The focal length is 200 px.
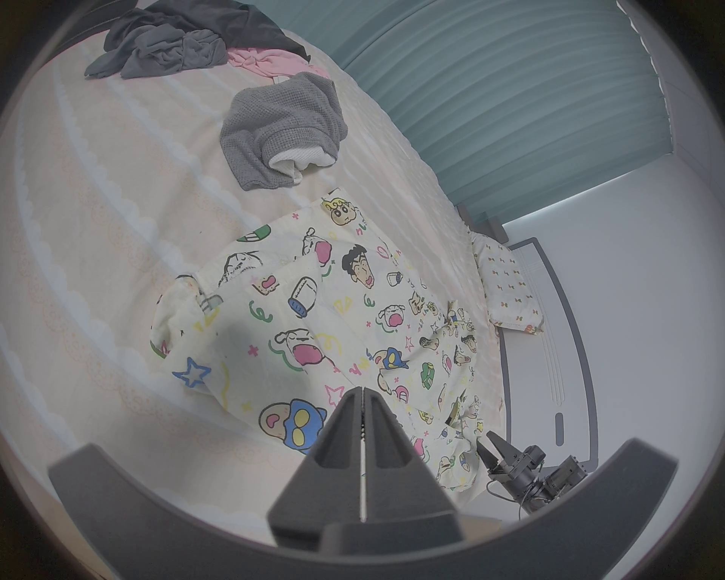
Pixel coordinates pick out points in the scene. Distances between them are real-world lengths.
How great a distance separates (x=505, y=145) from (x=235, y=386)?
1744 millimetres

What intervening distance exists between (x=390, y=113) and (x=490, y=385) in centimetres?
158.4

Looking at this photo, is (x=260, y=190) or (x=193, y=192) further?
(x=260, y=190)

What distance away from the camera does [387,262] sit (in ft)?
0.920

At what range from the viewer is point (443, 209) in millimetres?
850

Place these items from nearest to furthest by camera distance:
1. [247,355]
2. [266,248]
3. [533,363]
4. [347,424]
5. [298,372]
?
[347,424] → [247,355] → [298,372] → [266,248] → [533,363]

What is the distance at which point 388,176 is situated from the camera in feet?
1.500

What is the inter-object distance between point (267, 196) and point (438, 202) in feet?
2.753

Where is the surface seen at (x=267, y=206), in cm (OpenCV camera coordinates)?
(-10.0, -9.0, 18.8)

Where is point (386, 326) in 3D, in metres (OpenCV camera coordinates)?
(0.033, 0.048, 0.258)

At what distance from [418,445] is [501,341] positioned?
3.447 ft

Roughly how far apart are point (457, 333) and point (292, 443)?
1.377 feet

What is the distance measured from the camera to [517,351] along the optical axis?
874 millimetres

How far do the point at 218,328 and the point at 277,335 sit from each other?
47mm

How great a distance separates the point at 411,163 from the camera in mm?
732

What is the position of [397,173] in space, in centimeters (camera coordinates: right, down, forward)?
(10.0, -32.4, 48.9)

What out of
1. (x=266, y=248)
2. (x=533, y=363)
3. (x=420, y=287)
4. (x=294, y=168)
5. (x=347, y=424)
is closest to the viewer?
(x=347, y=424)

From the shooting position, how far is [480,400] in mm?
475

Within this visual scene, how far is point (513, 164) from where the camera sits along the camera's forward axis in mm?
1052

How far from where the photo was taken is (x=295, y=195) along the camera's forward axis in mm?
220

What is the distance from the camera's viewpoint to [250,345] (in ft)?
0.417

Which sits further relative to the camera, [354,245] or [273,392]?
[354,245]

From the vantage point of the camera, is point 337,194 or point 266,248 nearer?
point 266,248
